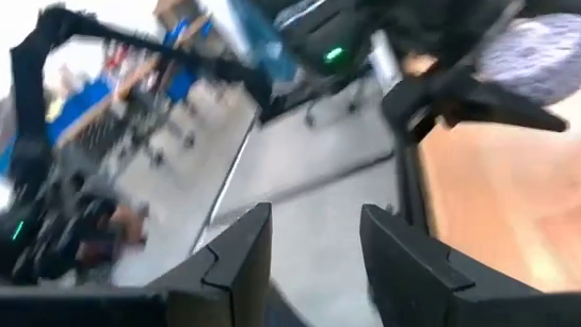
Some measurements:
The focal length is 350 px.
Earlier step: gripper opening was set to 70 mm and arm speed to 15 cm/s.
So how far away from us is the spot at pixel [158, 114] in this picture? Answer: 3.88 meters
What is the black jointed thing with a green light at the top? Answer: A robot arm
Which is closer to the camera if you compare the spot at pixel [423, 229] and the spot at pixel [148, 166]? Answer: the spot at pixel [423, 229]
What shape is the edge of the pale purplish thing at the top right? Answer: Curved, rounded
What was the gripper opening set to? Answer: The gripper opening was set to 70 mm.
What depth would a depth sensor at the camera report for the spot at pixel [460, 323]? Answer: 0.06 meters
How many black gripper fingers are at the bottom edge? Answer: Two
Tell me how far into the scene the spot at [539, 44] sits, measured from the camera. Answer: 0.22 meters
